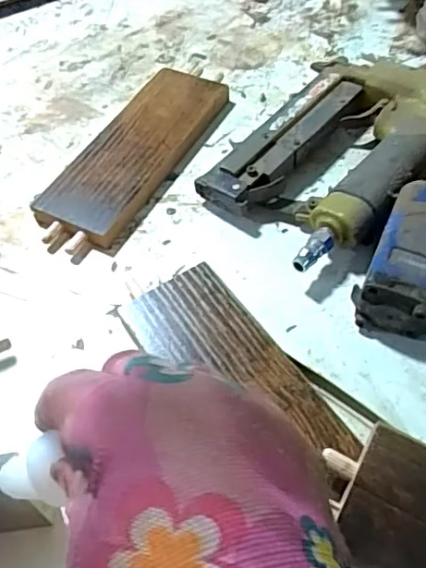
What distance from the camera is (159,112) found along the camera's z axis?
45.6 cm

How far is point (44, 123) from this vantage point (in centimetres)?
48.3

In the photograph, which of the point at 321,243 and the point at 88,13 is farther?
the point at 88,13

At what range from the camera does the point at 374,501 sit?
25.9 centimetres

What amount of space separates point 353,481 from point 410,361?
0.324 ft

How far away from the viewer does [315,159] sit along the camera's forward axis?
1.436 ft

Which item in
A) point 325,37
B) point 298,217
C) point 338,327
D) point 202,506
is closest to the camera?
point 202,506

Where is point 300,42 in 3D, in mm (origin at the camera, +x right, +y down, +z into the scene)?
(83, -227, 529)

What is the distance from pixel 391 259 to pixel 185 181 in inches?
6.87

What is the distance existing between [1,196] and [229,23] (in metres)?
0.289

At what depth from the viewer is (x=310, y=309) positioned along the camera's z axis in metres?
0.361

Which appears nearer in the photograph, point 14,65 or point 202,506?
point 202,506

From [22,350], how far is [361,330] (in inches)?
8.20

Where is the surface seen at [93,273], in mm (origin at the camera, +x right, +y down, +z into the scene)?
(-81, -7, 387)

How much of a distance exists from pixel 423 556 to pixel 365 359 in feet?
0.382

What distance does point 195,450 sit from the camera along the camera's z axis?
15.0 cm

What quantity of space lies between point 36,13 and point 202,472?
58.3 centimetres

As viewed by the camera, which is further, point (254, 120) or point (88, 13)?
point (88, 13)

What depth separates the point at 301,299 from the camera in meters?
0.366

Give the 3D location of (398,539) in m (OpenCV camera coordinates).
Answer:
(0.080, 0.110, 0.251)

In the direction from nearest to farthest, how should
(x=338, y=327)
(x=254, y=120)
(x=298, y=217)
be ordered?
(x=338, y=327)
(x=298, y=217)
(x=254, y=120)

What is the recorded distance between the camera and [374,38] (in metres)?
0.526

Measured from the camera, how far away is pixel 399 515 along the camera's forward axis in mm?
256
